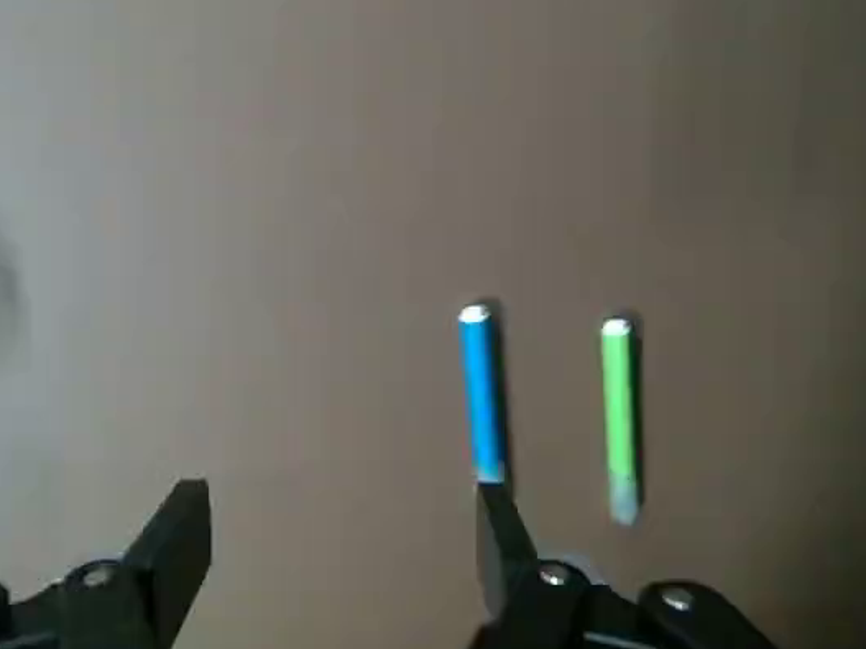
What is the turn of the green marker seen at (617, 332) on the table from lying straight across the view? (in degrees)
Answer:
About 82°.
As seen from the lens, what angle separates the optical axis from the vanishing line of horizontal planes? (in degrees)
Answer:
About 70°.
